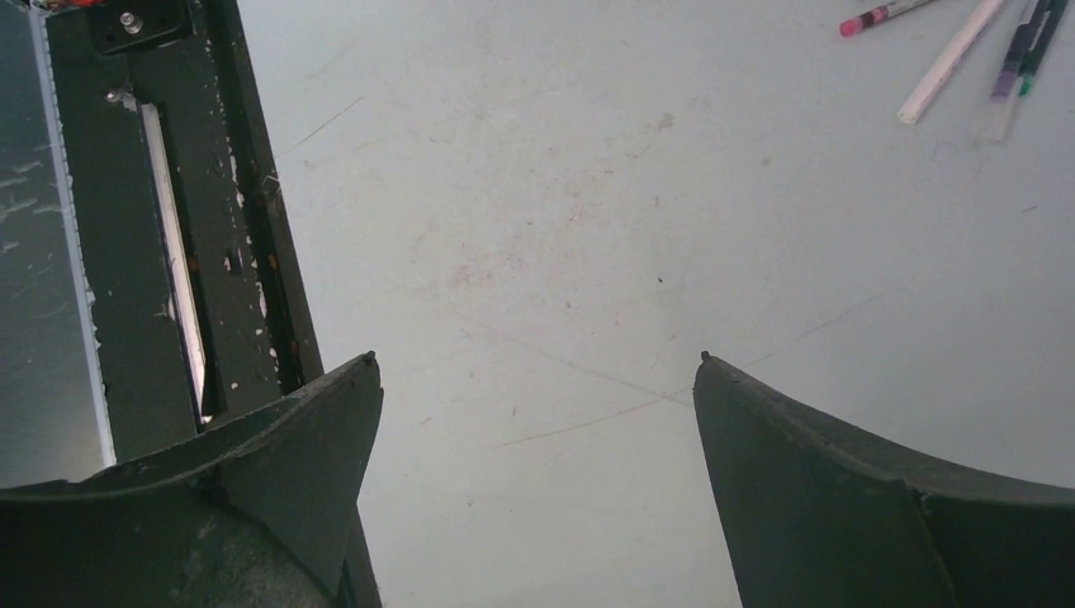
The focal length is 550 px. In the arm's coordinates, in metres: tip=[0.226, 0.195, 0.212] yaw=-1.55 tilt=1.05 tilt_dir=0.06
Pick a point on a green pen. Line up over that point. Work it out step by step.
Green pen: at (1036, 53)
Where the gripper would land: (557, 379)
Error right in the picture: about 0.307 m
Error up in the picture: about 0.208 m
Picture right, in the arm's axes = (cos(yaw), sin(yaw)) = (cos(-1.55), sin(-1.55)) = (0.021, -1.000)
Picture up, in the arm's axes = (-sin(yaw), cos(yaw)) = (1.000, 0.021)
Move = error right * picture right + error up * picture up = 0.307 * (0.021, -1.000) + 0.208 * (1.000, 0.021) = (0.214, -0.303) m
New position = tip + move = (0.226, 0.195) + (0.214, -0.303) = (0.440, -0.108) m
Length of the move = sqrt(0.214^2 + (-0.303)^2) = 0.371 m
Lined up to begin with (within 0.02 m)? 0.371 >= 0.02, so no
